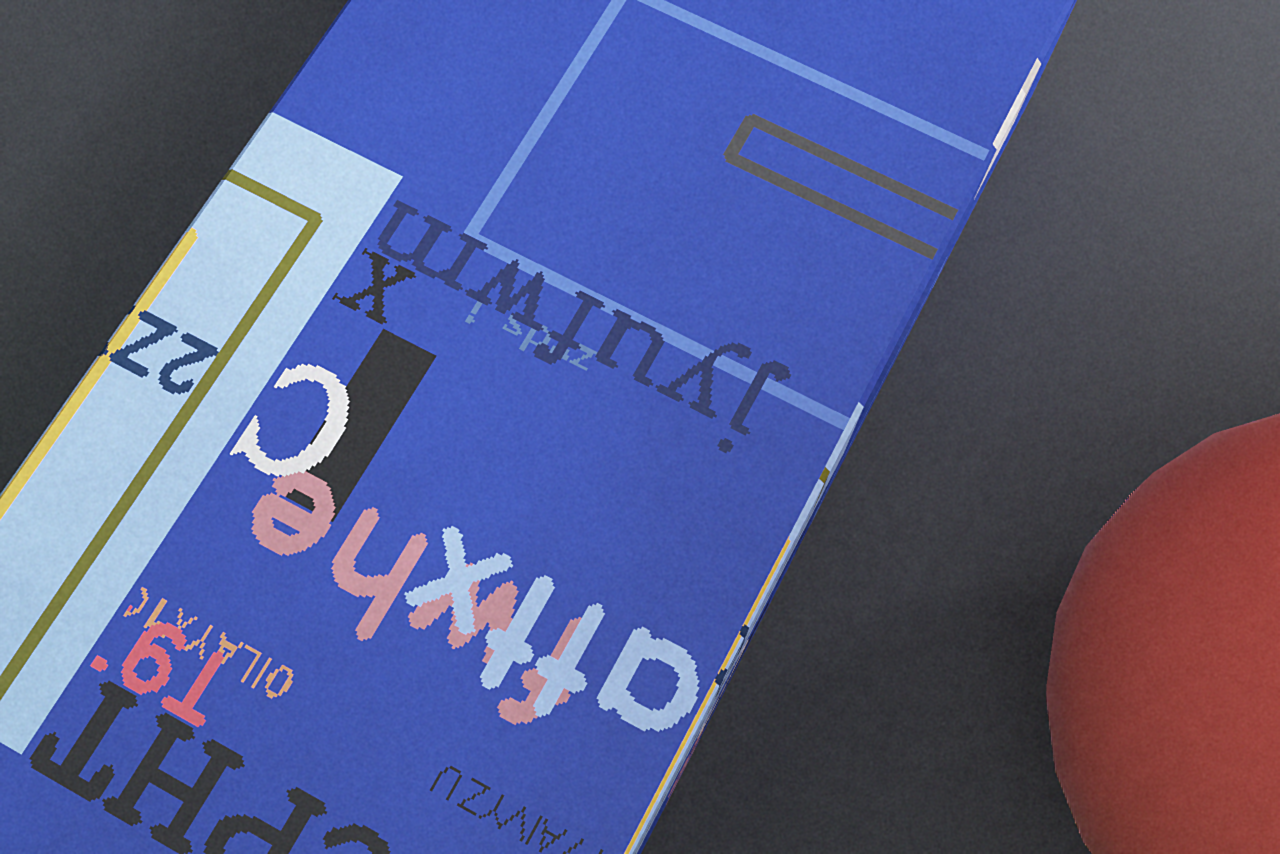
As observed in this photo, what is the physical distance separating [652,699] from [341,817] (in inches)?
1.47

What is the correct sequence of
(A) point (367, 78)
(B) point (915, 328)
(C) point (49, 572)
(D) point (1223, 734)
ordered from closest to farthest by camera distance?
(D) point (1223, 734), (C) point (49, 572), (A) point (367, 78), (B) point (915, 328)

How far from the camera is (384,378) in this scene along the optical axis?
0.191 metres

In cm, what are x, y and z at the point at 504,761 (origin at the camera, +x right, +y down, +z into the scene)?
(-1.5, 3.8, 17.6)

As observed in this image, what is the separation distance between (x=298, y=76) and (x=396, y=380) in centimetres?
4.6

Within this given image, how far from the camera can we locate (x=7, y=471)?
0.230 m

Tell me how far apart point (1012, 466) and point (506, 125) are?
0.091 m

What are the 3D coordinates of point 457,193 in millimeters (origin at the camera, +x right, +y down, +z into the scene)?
(-24, -30, 199)

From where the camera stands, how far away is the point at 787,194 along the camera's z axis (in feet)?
0.656

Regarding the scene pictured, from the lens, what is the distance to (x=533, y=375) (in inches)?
7.52

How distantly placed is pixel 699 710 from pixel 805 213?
0.065 m

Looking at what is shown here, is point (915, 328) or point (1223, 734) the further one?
point (915, 328)

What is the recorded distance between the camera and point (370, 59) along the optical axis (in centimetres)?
20.6

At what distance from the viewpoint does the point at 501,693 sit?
0.178 meters

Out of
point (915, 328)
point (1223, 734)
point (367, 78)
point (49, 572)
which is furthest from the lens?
point (915, 328)

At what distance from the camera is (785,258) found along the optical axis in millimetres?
197

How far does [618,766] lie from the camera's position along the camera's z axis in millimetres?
176

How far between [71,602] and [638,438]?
0.070 metres

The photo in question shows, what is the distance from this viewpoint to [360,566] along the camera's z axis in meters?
0.183

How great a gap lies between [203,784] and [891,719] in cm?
9.6

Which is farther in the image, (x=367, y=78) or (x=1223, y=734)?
(x=367, y=78)

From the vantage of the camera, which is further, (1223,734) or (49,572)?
(49,572)

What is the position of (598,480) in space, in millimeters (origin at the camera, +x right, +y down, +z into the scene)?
(-5, 6, 187)
